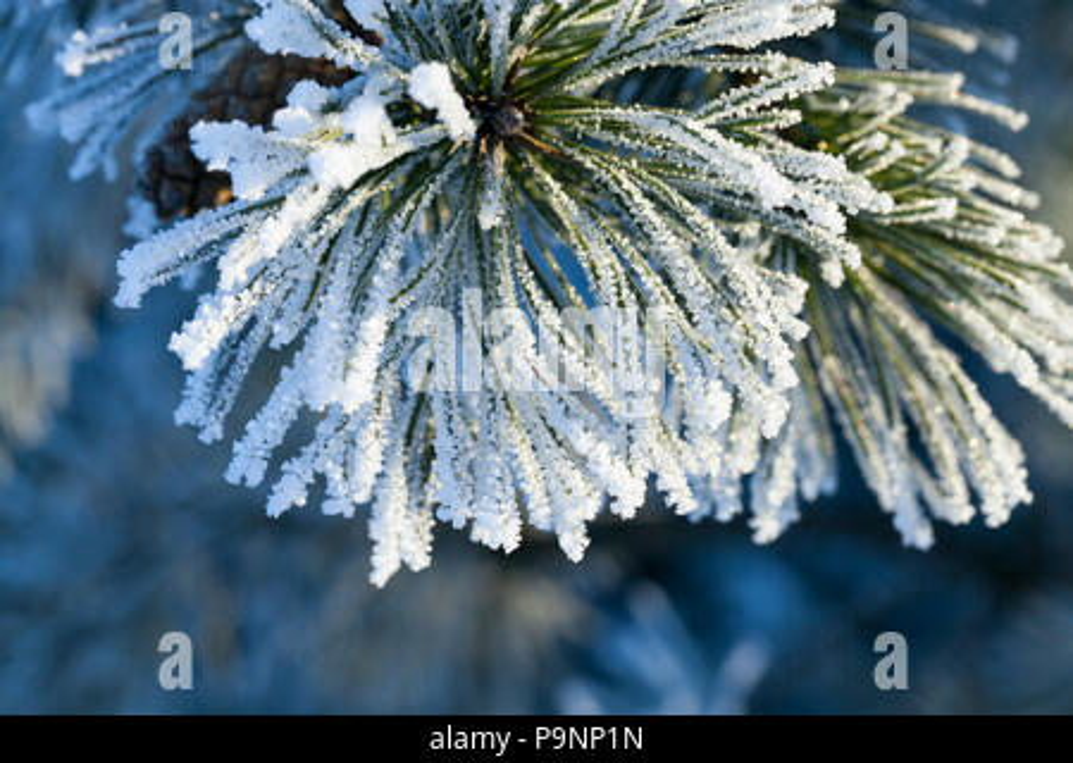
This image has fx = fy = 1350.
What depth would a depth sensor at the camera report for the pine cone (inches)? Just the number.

7.6

